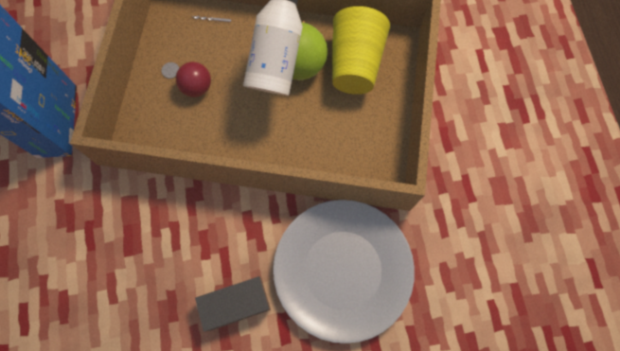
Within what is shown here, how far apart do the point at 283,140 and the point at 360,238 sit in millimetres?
152

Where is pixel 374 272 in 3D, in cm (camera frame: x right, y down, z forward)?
(7.4, 11.1, 57.2)

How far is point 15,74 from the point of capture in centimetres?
49.5

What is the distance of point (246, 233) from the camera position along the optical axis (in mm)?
587

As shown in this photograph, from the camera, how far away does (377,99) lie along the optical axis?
0.635 meters

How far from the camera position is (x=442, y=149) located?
2.036ft

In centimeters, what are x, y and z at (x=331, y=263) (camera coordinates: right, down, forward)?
(2.5, 10.1, 57.4)

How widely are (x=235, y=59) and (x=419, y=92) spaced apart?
0.239m

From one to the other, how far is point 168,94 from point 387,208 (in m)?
0.308

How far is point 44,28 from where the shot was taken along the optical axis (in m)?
0.661

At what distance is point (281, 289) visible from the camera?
1.812 feet

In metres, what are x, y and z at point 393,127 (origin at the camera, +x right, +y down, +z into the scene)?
(0.104, -0.060, 0.625)

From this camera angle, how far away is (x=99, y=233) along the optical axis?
585mm

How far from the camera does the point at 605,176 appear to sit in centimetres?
61.3

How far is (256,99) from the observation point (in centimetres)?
63.3

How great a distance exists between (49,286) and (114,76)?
0.250 metres
